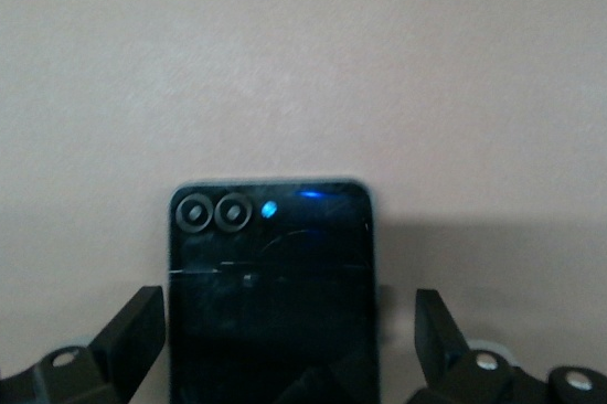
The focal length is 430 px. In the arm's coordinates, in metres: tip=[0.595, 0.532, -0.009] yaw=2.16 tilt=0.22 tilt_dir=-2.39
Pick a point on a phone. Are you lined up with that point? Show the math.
Phone: at (274, 259)
Going straight down, the gripper lands at: (293, 299)
Offset right in the image ≈ -0.006 m
Offset up in the image ≈ 0.017 m
Image right, in the arm's axes = (cos(yaw), sin(yaw)) = (cos(2.16), sin(2.16)) = (-0.556, 0.831)
Image up, in the arm's axes = (-sin(yaw), cos(yaw)) = (-0.831, -0.556)
Move = offset right × image right + offset up × image up = -0.006 × (-0.556, 0.831) + 0.017 × (-0.831, -0.556) = (-0.011, -0.014) m
Target = tip + move = (0.595, 0.532) + (-0.011, -0.014) = (0.584, 0.518) m
Distance to move = √((-0.011)² + (-0.014)²) = 0.018 m
Lined up (within 0.02 m)? 0.018 < 0.02, so yes
